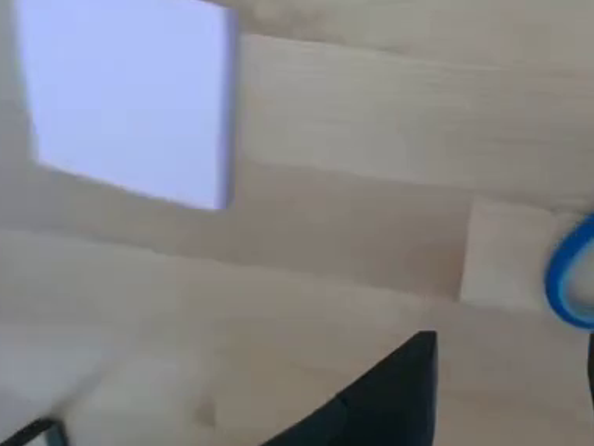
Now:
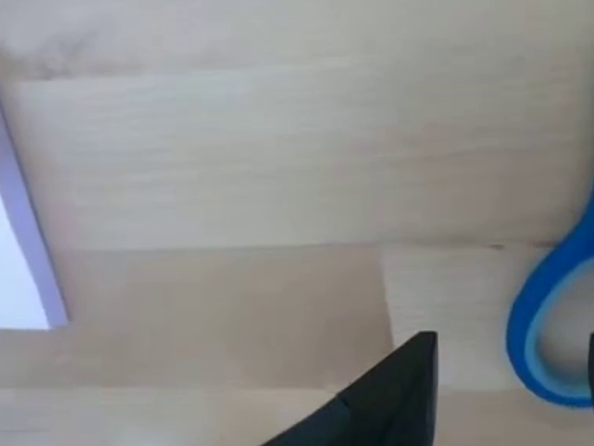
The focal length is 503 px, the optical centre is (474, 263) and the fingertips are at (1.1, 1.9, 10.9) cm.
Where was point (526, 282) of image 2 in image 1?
[568, 237]
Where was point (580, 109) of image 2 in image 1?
out of view
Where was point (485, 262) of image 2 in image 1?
[542, 219]
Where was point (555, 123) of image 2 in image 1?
out of view
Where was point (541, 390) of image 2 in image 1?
[566, 314]
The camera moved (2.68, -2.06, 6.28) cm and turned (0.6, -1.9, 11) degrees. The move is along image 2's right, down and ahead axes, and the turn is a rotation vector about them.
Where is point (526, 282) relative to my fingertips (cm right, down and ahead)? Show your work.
Match in image 1: (568, 237)
Lens distortion: small
Corrected for the turn = (568, 237) rotated by (-0.6, 1.9, -11) degrees = (579, 223)
Disparity in y = 223 - 282 = -59 px
Pixels from centre = 223 - 263 = -40 px
Depth = (focal length * move down - pixels from centre * move ahead) / disparity = (503 * (-2.06) - (-40) * 6.28) / (-59) = (-1036.18 - (-251.2)) / (-59) = -784.98 / (-59) = 13.3 cm
Right of the camera = (x - centre x) * depth / focal length = (526 - 474) * 13.3 / 503 = 1.4 cm
Down from the camera = (y - centre y) * depth / focal length = (282 - 263) * 13.3 / 503 = 0.5 cm
Offset = (right, down, depth) - fingertips = (1.4, 0.5, 13.3) - (1.1, 1.9, 10.9) = (0.3, -1.4, 2.4) cm
Would the fingertips close on that exact spot? no
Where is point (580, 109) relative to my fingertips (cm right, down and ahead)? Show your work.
Match in image 1: out of view, so can't triangulate
Depth: about 11.3 cm
Right of the camera = (x - centre x) * depth / focal length = (580 - 474) * 11.3 / 503 = 2.4 cm
Down from the camera = (y - centre y) * depth / focal length = (109 - 263) * 11.3 / 503 = -3.5 cm
Offset = (right, down, depth) - fingertips = (2.4, -3.5, 11.3) - (1.1, 1.9, 10.9) = (1.3, -5.4, 0.4) cm
Would the fingertips close on that exact spot? no
